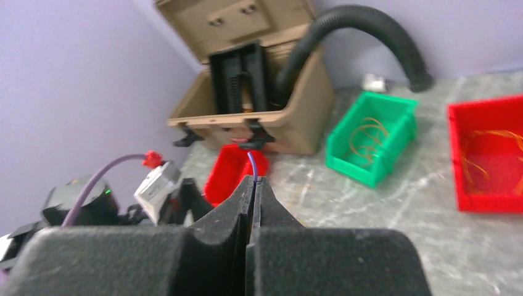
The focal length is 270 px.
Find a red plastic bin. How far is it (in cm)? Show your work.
Pixel: (485, 123)
Opposite edges: (485, 100), (485, 212)
Apparent size = 212 − 100 = 112 px
Real size ≈ 18.2 cm
Depth = focal length × real size ÷ apparent size = 270 × 18.2 ÷ 112 = 43.9 cm
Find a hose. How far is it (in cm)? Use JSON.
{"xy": [362, 18], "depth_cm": 52.4}
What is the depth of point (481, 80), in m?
0.550
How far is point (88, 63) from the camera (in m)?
0.744
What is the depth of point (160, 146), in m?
0.919
